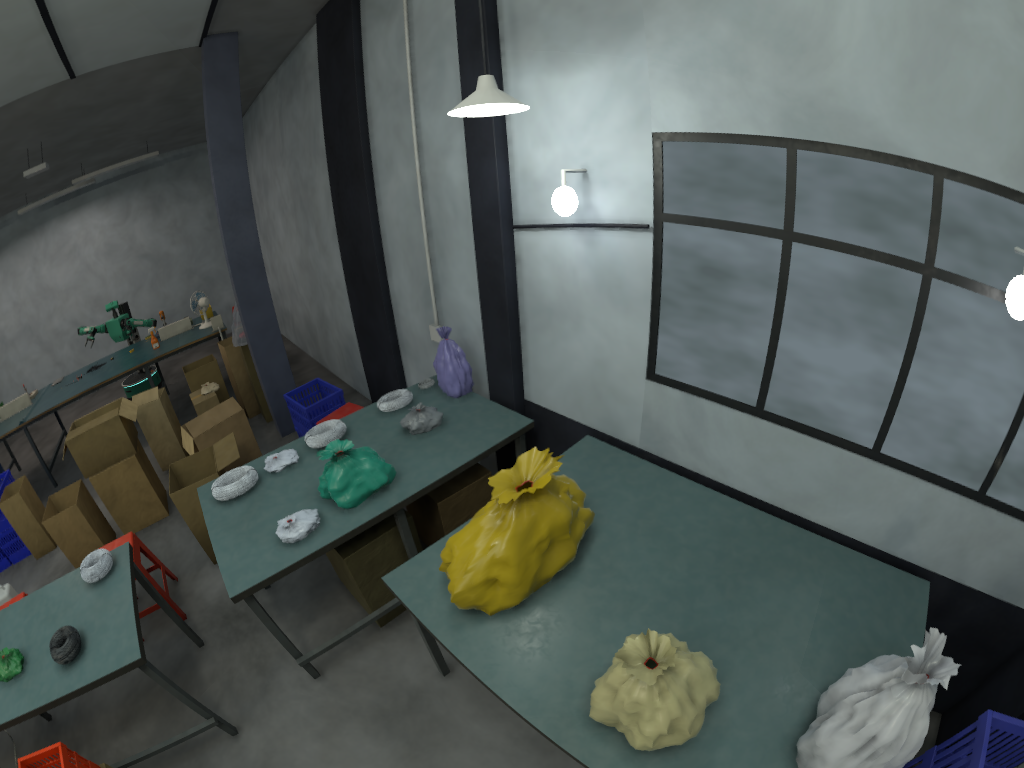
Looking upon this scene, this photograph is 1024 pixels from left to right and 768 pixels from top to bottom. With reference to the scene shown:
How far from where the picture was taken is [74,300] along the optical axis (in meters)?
3.84

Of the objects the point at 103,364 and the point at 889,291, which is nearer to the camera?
the point at 889,291

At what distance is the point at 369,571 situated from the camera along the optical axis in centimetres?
153.2

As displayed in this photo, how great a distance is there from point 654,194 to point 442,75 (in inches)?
45.91

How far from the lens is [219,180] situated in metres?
2.19

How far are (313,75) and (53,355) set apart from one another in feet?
19.55

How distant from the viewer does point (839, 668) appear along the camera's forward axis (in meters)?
0.69

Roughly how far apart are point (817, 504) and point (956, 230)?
36.82 inches

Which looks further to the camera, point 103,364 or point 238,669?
point 103,364

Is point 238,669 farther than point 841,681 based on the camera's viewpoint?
Yes

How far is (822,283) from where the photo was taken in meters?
0.91

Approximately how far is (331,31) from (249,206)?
1.34 meters

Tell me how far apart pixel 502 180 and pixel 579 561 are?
4.527 ft

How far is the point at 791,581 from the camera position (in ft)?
3.19

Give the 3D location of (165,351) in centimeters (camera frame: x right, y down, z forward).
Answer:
(-334.7, -31.4, 314.3)

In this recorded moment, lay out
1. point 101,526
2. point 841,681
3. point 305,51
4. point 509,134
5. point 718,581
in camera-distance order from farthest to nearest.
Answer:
point 305,51 → point 101,526 → point 509,134 → point 718,581 → point 841,681

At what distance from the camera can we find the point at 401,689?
54.69 inches

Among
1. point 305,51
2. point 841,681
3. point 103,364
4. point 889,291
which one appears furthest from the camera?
point 103,364

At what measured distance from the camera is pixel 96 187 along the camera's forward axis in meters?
3.59

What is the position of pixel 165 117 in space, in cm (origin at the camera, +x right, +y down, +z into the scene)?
(-377.2, -290.1, 286.6)

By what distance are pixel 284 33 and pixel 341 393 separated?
9.311 ft

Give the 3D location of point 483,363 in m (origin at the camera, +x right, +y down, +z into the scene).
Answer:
(-0.144, -0.104, 2.145)

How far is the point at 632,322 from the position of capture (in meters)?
1.42
